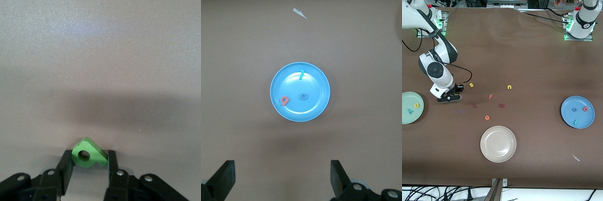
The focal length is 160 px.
Checking: how far is the blue plate at (277, 82) from my camera right now?
Answer:
It's about 0.543m away.
What depth does the camera see the point at (212, 151) at?
Answer:
It's 0.575m away.
What is the distance between the camera and the point at (381, 50)?
Answer:
The depth is 0.552m.
What's the z-distance of the point at (296, 132) from the camera?
Answer:
It's roughly 0.575m from the lens.
How far into the scene is the point at (304, 11), counting from the camera?
Answer:
That's 0.531m.
depth from camera for the point at (243, 37)
Answer:
About 0.535m from the camera.
For this image, determine the depth of the point at (358, 62).
Answer:
The depth is 0.554m.
please estimate depth for the point at (250, 178)
Answer:
Its depth is about 0.590m.
